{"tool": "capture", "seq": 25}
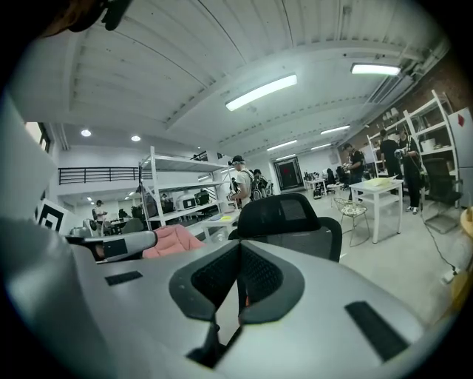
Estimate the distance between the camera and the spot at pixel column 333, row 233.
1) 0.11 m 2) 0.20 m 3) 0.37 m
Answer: 3) 0.37 m
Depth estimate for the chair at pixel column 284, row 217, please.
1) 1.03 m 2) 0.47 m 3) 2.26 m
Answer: 2) 0.47 m
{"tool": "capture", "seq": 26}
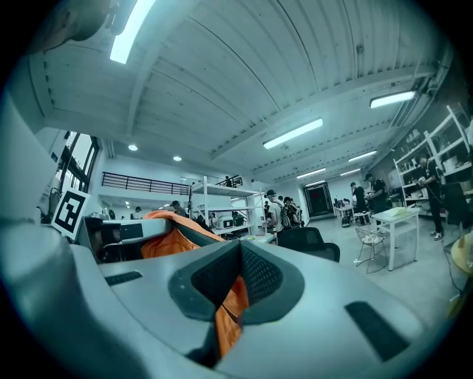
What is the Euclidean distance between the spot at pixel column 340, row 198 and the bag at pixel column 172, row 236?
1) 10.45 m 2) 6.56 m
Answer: 2) 6.56 m
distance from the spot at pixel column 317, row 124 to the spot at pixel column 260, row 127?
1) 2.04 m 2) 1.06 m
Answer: 2) 1.06 m
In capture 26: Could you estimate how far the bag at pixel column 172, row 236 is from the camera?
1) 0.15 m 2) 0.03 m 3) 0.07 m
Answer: 1) 0.15 m
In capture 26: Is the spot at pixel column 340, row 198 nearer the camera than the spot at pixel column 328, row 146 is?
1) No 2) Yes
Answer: 1) No
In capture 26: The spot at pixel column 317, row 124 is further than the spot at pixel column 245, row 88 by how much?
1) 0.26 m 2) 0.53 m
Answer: 1) 0.26 m
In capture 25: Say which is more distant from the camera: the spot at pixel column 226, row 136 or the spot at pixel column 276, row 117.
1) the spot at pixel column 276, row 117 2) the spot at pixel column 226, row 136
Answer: 2) the spot at pixel column 226, row 136
